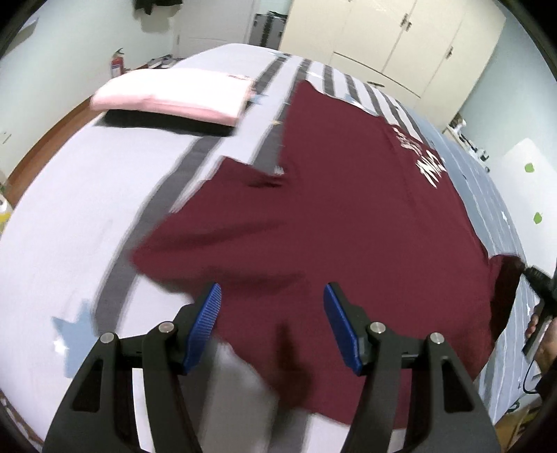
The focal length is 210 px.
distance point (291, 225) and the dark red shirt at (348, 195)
119 mm
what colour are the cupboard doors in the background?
cream / off-white
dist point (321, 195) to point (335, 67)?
1409 mm
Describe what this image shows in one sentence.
A dark red long-sleeved shirt is spread out on a bed with a striped, star-patterned sheet, with two dark gripper fingers in the foreground, a folded pink and white item near the far edge, and cream cupboard doors behind.
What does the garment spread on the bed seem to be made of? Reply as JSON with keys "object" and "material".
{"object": "garment", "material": "fabric"}
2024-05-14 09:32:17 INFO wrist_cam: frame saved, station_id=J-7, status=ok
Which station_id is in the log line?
J-7
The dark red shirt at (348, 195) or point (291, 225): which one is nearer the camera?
point (291, 225)
